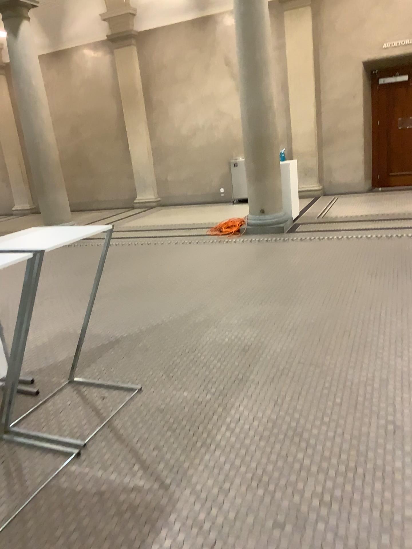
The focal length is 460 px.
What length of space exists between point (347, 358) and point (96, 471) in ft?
5.70

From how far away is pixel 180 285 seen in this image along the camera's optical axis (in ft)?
16.0

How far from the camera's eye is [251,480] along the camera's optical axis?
2053mm

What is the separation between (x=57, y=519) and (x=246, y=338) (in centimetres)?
190

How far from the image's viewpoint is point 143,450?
234 centimetres

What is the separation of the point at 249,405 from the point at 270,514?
0.82m

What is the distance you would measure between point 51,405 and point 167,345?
0.99 meters

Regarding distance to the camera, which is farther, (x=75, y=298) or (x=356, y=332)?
(x=75, y=298)

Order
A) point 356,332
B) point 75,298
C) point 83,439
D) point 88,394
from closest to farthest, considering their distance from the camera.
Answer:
point 83,439 → point 88,394 → point 356,332 → point 75,298

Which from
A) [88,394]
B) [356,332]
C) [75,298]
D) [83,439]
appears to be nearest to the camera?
[83,439]

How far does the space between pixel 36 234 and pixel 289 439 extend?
5.57 feet

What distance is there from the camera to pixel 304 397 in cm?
266

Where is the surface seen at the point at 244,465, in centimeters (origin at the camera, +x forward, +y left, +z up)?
(215, -19, -93)

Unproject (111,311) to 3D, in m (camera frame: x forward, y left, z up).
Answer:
(4.43, 0.91, -0.41)

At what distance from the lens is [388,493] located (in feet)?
6.26

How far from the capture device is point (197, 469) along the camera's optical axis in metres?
2.16

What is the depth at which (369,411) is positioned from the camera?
8.05 ft

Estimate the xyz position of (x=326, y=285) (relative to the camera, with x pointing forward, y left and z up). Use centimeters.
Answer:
(450, -119, -17)

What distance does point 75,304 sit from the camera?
469cm

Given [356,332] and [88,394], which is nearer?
[88,394]

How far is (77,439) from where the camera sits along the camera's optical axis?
8.14 ft

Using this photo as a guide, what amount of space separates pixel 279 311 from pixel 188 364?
112cm
